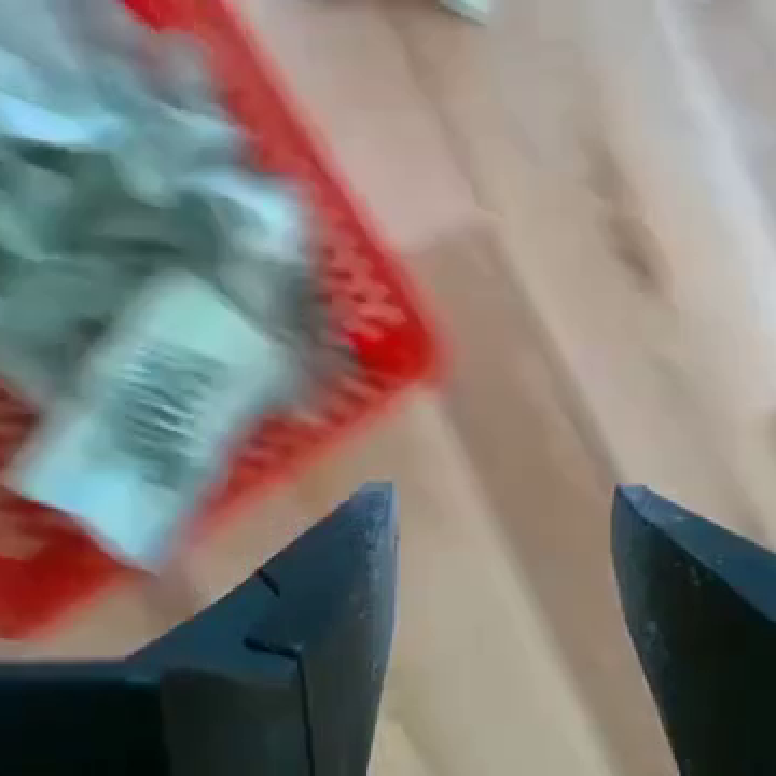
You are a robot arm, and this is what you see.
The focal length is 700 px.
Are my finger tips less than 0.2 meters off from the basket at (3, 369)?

yep

